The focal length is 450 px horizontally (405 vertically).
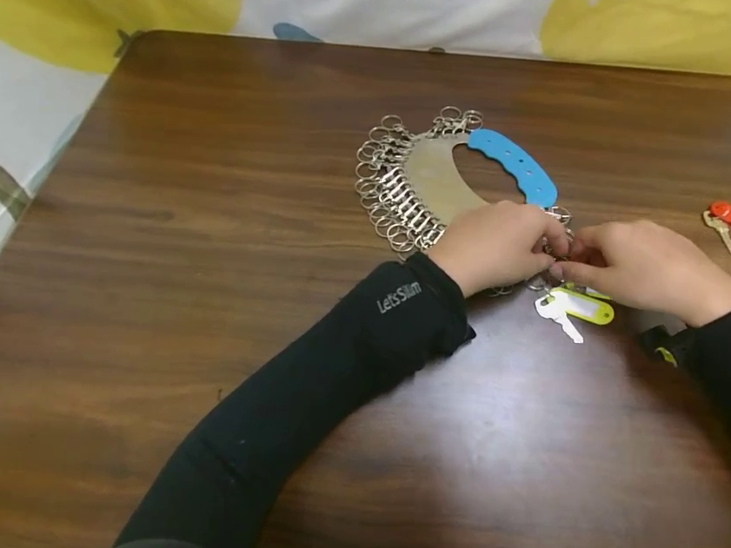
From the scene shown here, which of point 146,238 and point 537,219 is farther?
point 146,238

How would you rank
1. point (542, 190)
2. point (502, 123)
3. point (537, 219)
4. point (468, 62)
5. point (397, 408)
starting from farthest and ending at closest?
1. point (468, 62)
2. point (502, 123)
3. point (542, 190)
4. point (397, 408)
5. point (537, 219)

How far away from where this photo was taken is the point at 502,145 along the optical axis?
0.452 m

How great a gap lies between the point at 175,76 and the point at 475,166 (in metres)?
0.373

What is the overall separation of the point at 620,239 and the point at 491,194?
0.475ft

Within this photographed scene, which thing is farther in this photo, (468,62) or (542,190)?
(468,62)

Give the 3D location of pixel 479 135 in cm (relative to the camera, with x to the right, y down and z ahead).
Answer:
(12.2, -16.4, 46.1)

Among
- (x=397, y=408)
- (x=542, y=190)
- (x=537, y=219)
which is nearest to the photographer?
(x=537, y=219)

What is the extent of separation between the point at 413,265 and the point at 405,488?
179mm

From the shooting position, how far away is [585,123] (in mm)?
462

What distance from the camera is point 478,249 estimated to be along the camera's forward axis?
0.304 m

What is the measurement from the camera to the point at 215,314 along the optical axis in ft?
1.323

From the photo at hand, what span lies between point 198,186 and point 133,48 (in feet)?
0.851

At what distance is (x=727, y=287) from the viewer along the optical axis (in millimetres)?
266

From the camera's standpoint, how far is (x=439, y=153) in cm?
45.4

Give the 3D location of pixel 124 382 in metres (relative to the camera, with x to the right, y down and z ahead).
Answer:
(-0.190, 0.096, 0.389)

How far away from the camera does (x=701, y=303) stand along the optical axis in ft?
0.876

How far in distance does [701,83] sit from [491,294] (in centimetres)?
41.3

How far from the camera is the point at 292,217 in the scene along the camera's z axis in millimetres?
437

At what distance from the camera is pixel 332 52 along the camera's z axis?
543mm

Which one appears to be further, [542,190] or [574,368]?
[542,190]

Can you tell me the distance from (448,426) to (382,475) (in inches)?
2.42

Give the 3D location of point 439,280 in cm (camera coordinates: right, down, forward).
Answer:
(5.0, 0.5, 29.5)
